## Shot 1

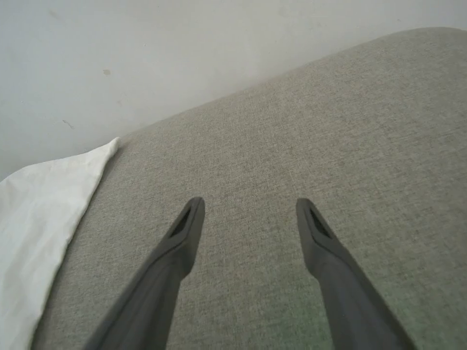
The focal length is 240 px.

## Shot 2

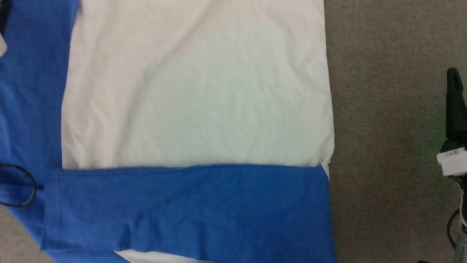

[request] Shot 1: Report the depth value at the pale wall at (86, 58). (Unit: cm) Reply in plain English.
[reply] Depth: 35.0 centimetres.
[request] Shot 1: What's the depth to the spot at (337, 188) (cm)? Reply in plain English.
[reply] About 14.0 centimetres.
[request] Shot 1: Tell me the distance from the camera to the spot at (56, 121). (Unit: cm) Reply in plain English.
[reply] The depth is 41.8 centimetres.
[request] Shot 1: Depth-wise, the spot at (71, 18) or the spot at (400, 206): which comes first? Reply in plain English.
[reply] Going with the spot at (400, 206).
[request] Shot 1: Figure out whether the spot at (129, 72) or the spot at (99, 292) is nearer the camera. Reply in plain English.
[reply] The closer one is the spot at (99, 292).
